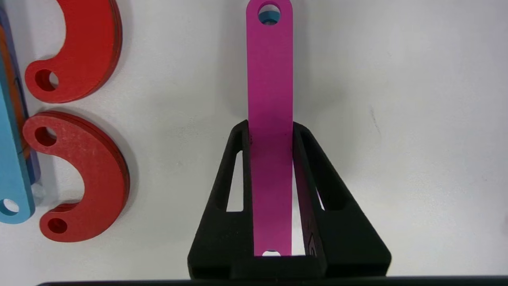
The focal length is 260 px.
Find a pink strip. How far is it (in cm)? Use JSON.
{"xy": [268, 38], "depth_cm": 10.2}
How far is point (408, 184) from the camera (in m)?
0.15
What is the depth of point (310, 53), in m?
0.12
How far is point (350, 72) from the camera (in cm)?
12.6
